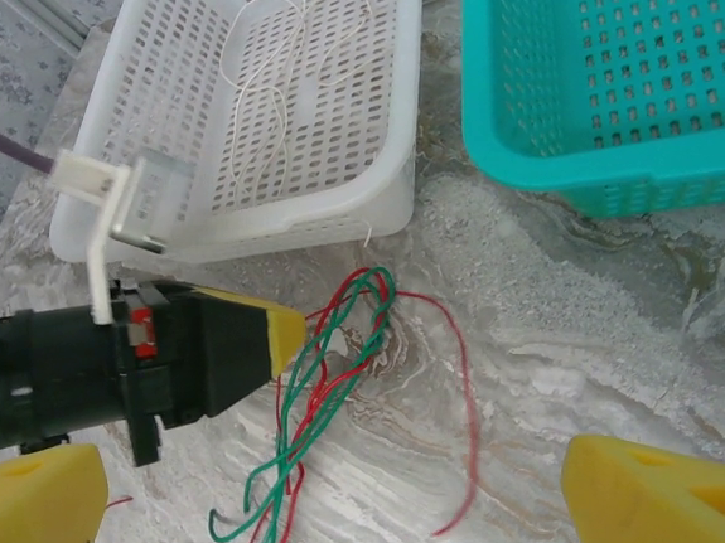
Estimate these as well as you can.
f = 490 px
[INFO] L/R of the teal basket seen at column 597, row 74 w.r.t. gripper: right
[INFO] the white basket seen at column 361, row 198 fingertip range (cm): 14
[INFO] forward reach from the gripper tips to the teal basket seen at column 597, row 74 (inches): 10
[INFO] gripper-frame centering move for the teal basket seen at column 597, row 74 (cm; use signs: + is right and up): [16, 6]
